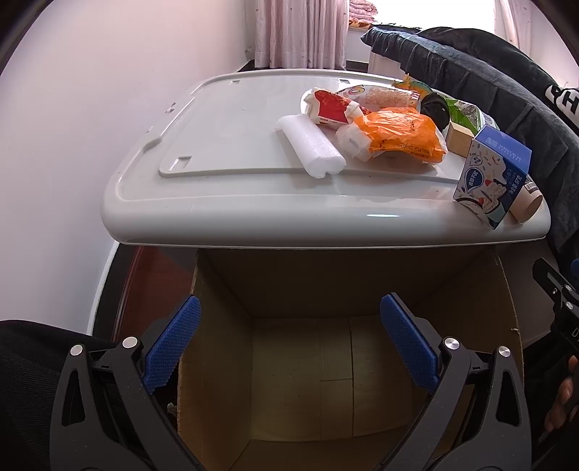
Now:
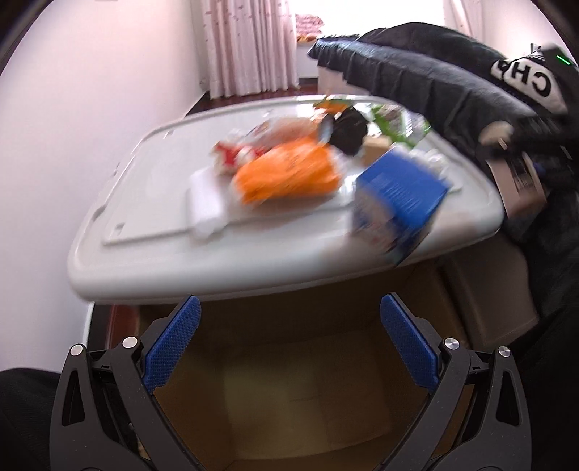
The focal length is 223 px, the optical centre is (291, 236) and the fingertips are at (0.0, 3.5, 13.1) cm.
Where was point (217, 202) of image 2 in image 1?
[331, 145]
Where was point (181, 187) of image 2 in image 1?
[263, 129]
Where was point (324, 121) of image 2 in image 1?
[419, 99]
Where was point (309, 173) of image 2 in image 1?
[427, 139]
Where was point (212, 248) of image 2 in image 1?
[322, 193]
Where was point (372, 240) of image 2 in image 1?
[479, 214]
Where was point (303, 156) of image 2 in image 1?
[419, 122]
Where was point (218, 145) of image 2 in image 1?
[314, 94]
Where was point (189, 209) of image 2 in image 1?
[291, 149]
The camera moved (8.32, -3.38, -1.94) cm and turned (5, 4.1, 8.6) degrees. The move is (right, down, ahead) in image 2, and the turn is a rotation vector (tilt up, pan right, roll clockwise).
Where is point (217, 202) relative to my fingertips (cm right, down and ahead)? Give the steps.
In image 1: (331, 145)
Lens distortion: small
With the camera's turn undone = (331, 145) rotated by (-5, -4.1, -8.6) degrees = (302, 164)
Shift in x = 302 − 217 = 85 px
Pixels from centre = 302 − 291 = 11 px
Depth = (focal length × move right − pixels from centre × move ahead) / shift = (223 × 8.32 − 11 × (-1.94)) / 85 = (1855.36 − (-21.34)) / 85 = 1876.7 / 85 = 22.1 cm
Right of the camera ≈ -7.7 cm
Down from the camera ≈ -3.5 cm
Offset = (right, down, depth) − fingertips = (-7.7, -3.5, 22.1) − (0.0, 3.5, 13.1) = (-7.7, -7.0, 9.0) cm
Between the fingers? no
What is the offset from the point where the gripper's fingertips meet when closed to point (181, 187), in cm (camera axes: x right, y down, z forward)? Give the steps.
In image 1: (263, 129)
Lens distortion: too large to triangulate
Depth by eye ≈ 27.4 cm
Right of the camera ≈ -15.1 cm
Down from the camera ≈ -6.8 cm
Offset = (right, down, depth) − fingertips = (-15.1, -6.8, 27.4) − (0.0, 3.5, 13.1) = (-15.1, -10.3, 14.3) cm
Between the fingers? no
